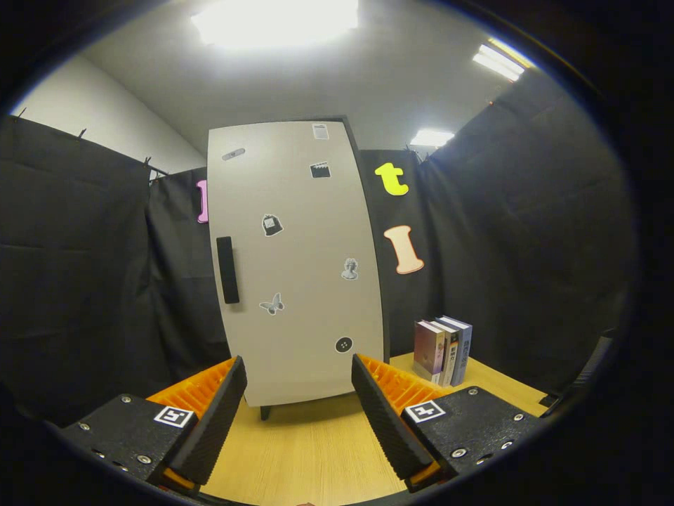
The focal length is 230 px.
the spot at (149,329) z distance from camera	76.8 centimeters
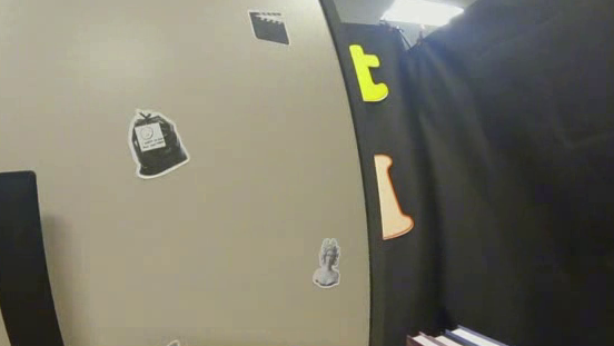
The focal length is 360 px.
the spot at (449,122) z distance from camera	106.1 centimeters
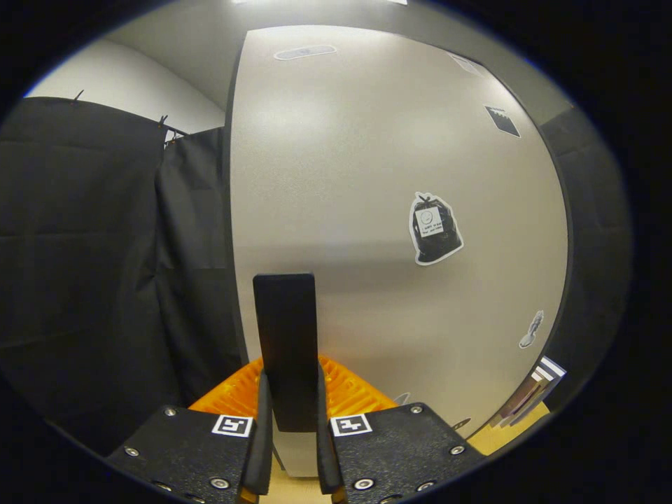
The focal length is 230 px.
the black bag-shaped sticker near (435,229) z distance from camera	14.6 centimeters
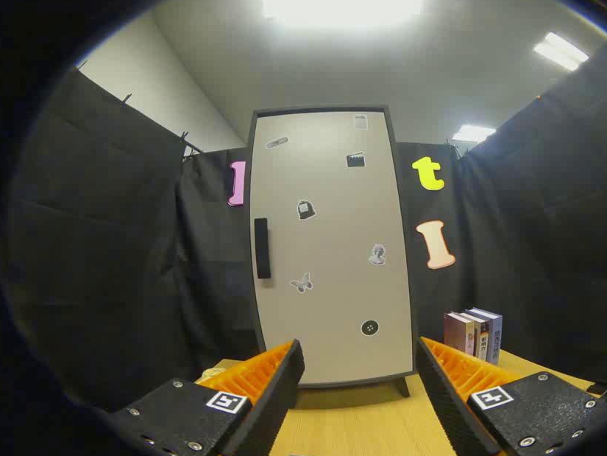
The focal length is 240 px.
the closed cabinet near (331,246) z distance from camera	49.6 centimeters
